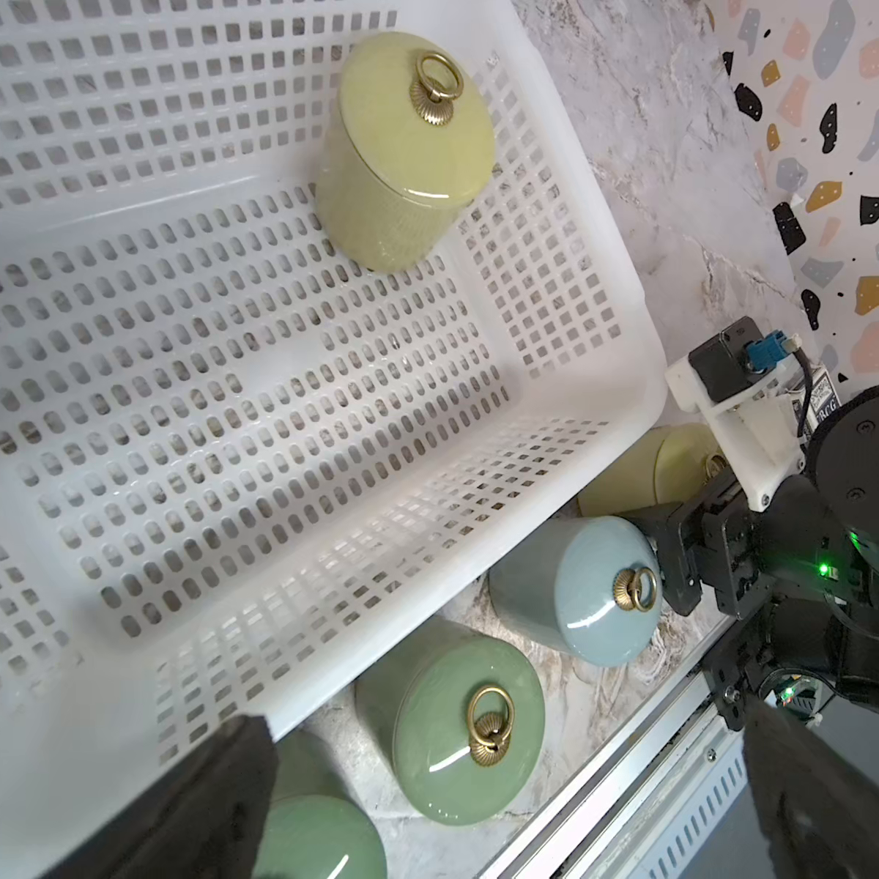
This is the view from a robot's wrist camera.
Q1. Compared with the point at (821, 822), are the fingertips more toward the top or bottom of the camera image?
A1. Top

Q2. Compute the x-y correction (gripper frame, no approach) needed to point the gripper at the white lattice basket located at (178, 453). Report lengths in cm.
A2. Left 17.3 centimeters and down 2.7 centimeters

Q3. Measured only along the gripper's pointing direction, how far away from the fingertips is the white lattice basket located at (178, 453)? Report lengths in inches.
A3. ~6.6 inches

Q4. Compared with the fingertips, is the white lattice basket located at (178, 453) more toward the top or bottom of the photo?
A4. Top

